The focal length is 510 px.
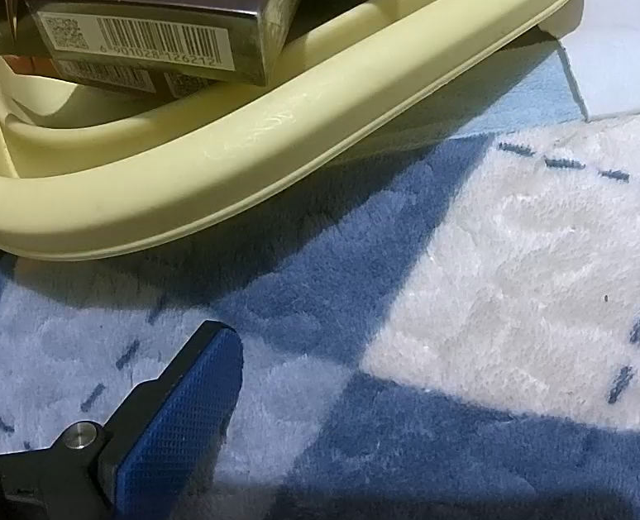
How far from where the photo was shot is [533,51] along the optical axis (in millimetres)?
153

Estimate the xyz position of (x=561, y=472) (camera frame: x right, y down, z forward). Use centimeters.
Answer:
(5.0, 5.0, 10.0)

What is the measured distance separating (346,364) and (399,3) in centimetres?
9.6

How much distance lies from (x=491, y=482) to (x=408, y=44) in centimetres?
10.0

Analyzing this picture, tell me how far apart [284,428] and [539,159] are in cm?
9.8

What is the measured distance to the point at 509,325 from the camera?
117mm

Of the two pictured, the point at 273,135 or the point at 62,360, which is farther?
the point at 62,360

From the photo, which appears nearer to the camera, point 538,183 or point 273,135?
point 273,135

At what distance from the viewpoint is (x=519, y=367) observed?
0.368 feet

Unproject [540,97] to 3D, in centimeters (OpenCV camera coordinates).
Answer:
(6.7, -5.0, 14.3)

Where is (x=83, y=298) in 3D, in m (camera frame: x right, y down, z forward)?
(-0.068, 0.013, 0.137)

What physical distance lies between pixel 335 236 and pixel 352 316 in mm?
22

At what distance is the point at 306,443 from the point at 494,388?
0.147 feet

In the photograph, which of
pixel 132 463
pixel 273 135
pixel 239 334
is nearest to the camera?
pixel 132 463

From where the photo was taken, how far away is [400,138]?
0.470 ft

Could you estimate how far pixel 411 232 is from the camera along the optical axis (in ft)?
0.430

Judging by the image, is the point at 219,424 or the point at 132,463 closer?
the point at 132,463

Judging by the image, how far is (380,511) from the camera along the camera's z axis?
0.105 metres

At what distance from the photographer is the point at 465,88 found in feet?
0.488

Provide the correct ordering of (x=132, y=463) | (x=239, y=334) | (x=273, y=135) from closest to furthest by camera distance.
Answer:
(x=132, y=463) < (x=273, y=135) < (x=239, y=334)

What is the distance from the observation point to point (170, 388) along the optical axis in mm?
96

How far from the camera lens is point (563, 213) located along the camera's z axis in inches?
4.94

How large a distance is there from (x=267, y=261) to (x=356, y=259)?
23mm
